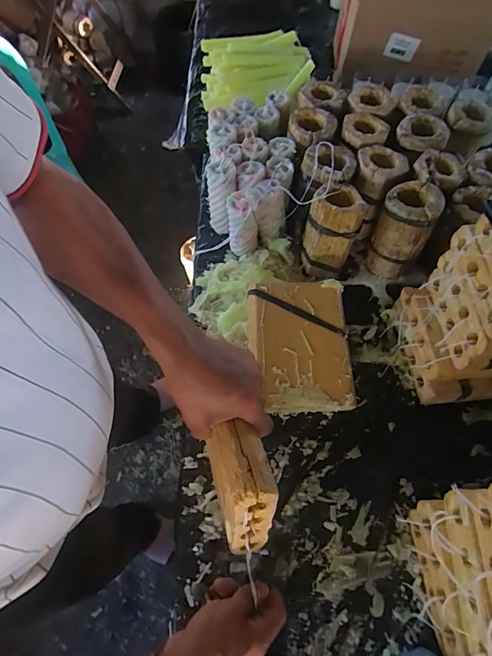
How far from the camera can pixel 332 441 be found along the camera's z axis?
0.586 metres

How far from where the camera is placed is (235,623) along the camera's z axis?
0.378m

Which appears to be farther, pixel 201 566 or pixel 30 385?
pixel 201 566

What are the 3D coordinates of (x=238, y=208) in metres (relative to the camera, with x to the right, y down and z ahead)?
(-0.014, -0.208, 0.644)

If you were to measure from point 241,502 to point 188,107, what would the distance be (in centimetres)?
105.6

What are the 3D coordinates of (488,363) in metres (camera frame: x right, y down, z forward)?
(0.332, 0.049, 0.507)

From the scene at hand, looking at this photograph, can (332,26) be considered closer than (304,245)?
No

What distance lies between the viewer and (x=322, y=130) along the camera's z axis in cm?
70.5

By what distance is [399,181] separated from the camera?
657 mm

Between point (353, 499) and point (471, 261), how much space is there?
1.217 ft

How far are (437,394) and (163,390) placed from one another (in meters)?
1.018

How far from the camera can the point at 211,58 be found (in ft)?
3.130

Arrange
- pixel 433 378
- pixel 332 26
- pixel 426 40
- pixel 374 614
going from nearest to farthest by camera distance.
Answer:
1. pixel 374 614
2. pixel 433 378
3. pixel 426 40
4. pixel 332 26

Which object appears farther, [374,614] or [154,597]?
[154,597]

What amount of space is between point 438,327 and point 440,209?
0.196 meters

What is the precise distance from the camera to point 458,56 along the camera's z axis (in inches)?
36.51

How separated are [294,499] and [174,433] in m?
0.884

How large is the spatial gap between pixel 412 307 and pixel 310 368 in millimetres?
206

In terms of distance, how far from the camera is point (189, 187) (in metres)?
2.023

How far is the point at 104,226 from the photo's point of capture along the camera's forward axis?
1.215 feet

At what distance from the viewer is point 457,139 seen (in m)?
0.754

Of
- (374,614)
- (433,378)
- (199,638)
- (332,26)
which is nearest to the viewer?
(199,638)

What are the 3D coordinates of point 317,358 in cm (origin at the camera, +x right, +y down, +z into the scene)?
(11.4, 4.9, 59.2)
